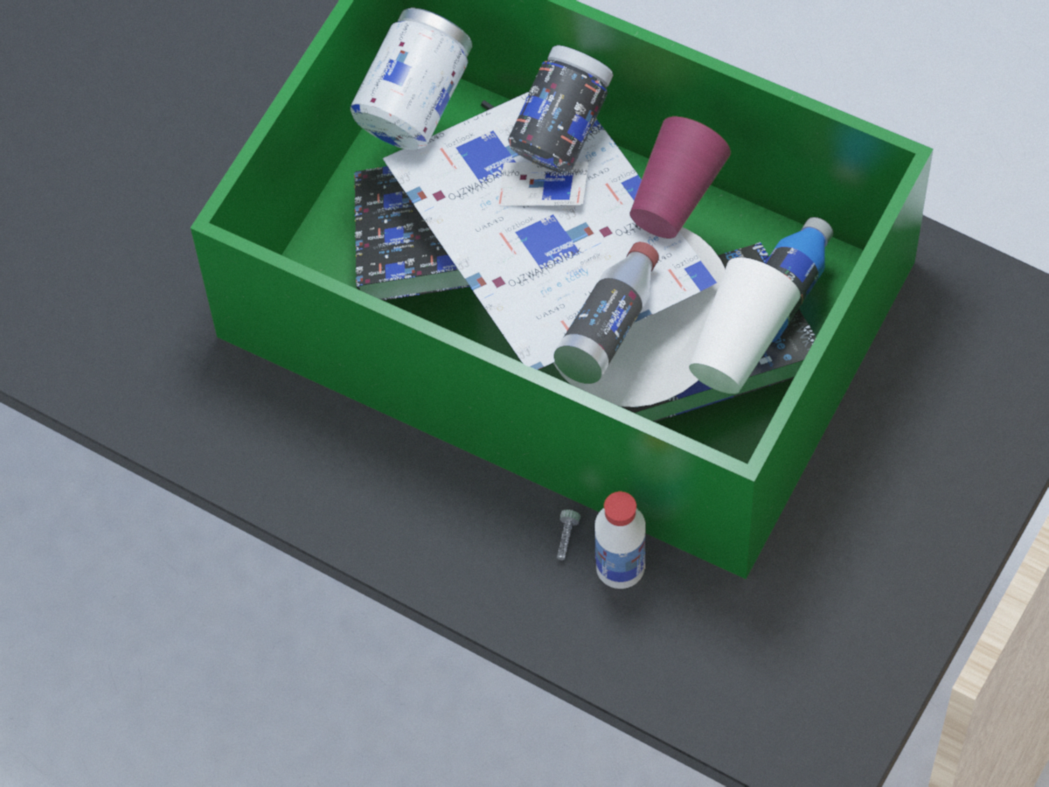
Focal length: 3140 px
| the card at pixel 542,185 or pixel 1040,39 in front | the card at pixel 542,185 |
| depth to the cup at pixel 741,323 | 2.97 m |
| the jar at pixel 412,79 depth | 3.08 m |
